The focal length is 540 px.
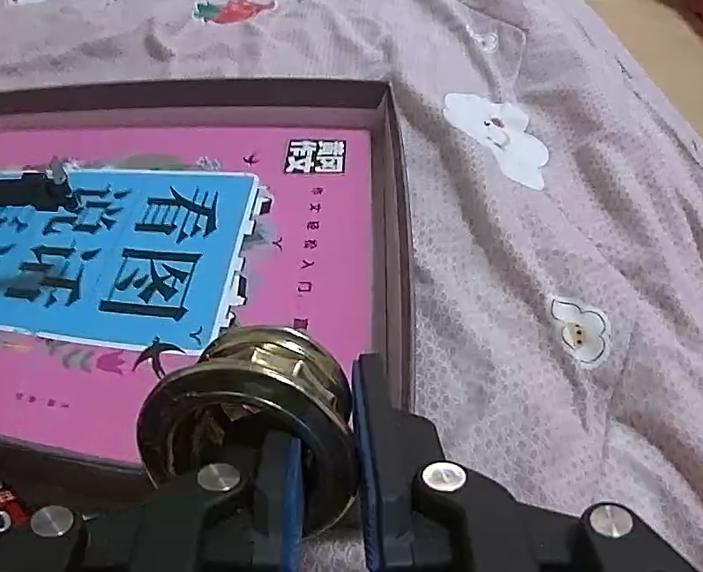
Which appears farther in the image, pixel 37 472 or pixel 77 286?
pixel 77 286

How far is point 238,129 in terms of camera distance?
0.30 metres

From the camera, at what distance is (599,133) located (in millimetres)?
299

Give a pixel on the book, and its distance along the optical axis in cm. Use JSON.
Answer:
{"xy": [322, 286], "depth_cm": 21.9}

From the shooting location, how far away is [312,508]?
0.347 ft

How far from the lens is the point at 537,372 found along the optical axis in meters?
0.20

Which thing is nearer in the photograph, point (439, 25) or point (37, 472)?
point (37, 472)

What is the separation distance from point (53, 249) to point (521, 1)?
417 millimetres

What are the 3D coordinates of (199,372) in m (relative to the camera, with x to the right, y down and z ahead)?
(-0.027, 0.016, 0.095)

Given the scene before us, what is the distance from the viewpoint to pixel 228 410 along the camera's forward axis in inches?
3.88

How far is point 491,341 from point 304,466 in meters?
0.12

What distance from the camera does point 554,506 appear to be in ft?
0.53

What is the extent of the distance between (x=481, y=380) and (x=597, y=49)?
390 millimetres

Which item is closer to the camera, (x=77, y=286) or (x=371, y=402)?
(x=371, y=402)

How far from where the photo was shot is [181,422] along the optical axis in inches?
3.85

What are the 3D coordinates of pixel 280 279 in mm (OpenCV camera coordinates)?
(-29, -3, 222)

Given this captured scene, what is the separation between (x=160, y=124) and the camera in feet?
0.99

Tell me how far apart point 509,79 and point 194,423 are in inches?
14.17
